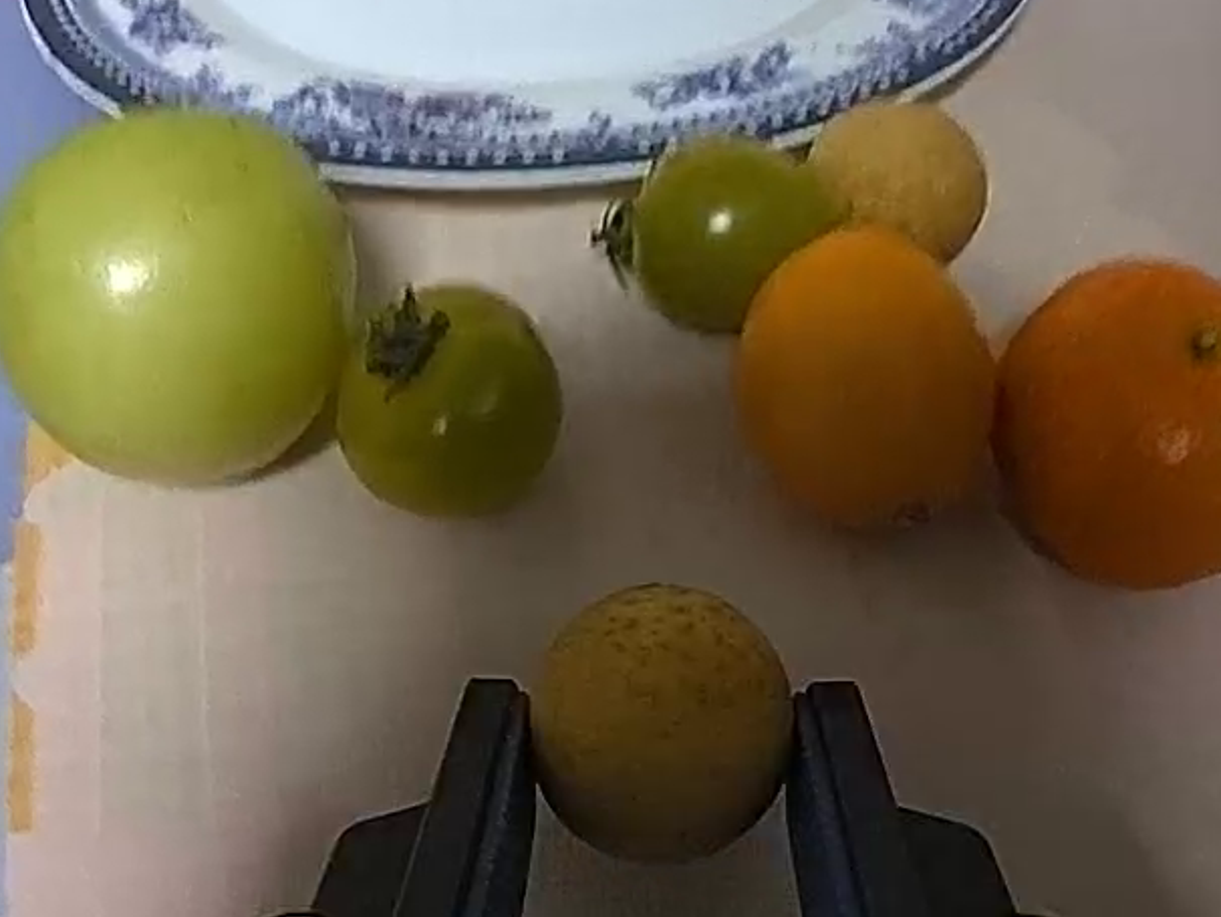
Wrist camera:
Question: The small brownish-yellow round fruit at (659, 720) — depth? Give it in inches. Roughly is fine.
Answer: 4 in

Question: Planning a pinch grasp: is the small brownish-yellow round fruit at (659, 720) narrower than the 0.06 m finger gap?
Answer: yes

